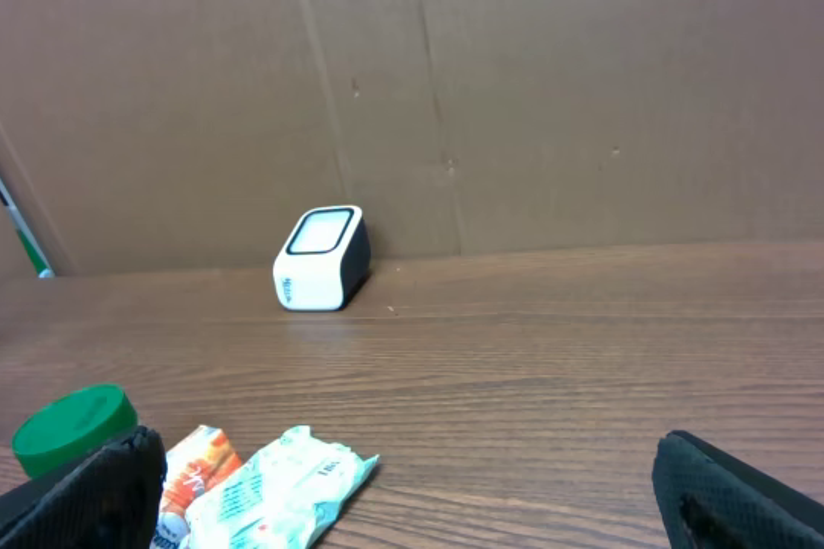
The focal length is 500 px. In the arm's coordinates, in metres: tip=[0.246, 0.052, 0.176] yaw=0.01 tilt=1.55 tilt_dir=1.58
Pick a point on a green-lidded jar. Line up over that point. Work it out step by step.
Green-lidded jar: pixel (90, 417)
Where the gripper would land: below the picture
Error right in the picture ~ -0.234 m
Error up in the picture ~ 0.172 m
Picture right, in the arm's axes = (cos(yaw), sin(yaw)) = (cos(0.01), sin(0.01)) = (1.000, 0.010)
Picture up, in the arm's axes = (-sin(yaw), cos(yaw)) = (-0.010, 1.000)
Move = error right * picture right + error up * picture up = -0.234 * (1.000, 0.010) + 0.172 * (-0.010, 1.000) = (-0.236, 0.170) m
Target = tip + move = (0.246, 0.052) + (-0.236, 0.170) = (0.010, 0.222) m
Distance to move = sqrt((-0.236)**2 + 0.170**2) = 0.291 m
Already lined up (within 0.02 m)? 0.291 >= 0.02, so no
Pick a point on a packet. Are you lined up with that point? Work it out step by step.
Packet: pixel (273, 505)
Where the gripper would land: below the picture
Error right in the picture ~ -0.120 m
Error up in the picture ~ 0.138 m
Picture right, in the arm's axes = (cos(yaw), sin(yaw)) = (cos(0.01), sin(0.01)) = (1.000, 0.010)
Picture up, in the arm's axes = (-sin(yaw), cos(yaw)) = (-0.010, 1.000)
Move = error right * picture right + error up * picture up = -0.120 * (1.000, 0.010) + 0.138 * (-0.010, 1.000) = (-0.121, 0.137) m
Target = tip + move = (0.246, 0.052) + (-0.121, 0.137) = (0.125, 0.189) m
Distance to move = sqrt((-0.121)**2 + 0.137**2) = 0.183 m
Lined up (within 0.02 m)? 0.183 >= 0.02, so no
